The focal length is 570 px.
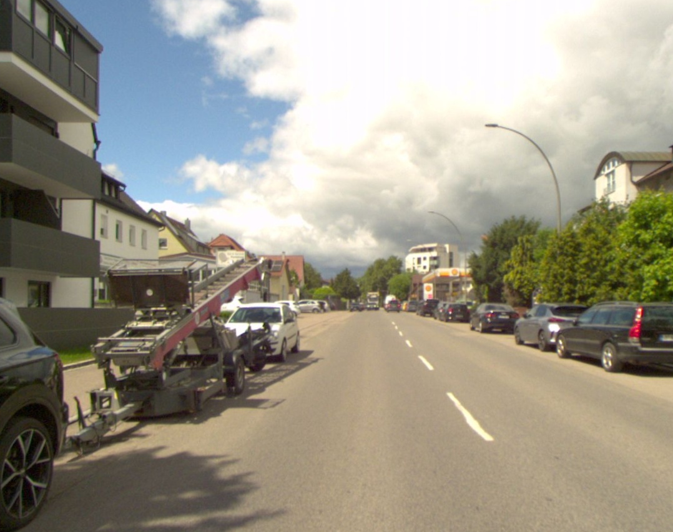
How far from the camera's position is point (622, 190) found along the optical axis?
132ft

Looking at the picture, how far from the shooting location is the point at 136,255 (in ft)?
130

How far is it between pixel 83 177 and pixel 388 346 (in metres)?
11.8

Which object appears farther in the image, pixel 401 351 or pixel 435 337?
pixel 435 337

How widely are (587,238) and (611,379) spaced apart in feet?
54.0

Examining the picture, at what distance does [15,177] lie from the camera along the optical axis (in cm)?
1746

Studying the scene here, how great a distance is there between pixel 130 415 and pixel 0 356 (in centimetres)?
317

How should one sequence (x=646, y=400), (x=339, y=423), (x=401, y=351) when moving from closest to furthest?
(x=339, y=423) < (x=646, y=400) < (x=401, y=351)

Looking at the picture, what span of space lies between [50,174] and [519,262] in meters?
27.4

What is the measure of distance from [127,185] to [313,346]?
2554cm

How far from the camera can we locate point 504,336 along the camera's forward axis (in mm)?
23781

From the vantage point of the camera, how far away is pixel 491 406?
27.2 feet

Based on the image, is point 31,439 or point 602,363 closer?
point 31,439

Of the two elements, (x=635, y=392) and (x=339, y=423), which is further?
(x=635, y=392)

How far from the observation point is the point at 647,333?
10475 millimetres

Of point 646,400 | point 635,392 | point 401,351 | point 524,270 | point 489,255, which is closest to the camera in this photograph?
point 646,400

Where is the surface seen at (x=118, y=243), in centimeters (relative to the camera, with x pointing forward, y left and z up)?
(3686, 1340, 127)

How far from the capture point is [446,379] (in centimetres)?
1126

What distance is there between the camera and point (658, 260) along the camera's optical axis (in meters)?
16.0

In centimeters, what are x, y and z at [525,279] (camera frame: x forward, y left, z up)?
(3488, -1204, -90)

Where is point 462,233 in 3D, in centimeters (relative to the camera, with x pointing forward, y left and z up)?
(5293, -1219, 292)

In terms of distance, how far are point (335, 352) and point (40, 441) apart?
1358cm

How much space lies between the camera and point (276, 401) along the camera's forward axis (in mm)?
9503
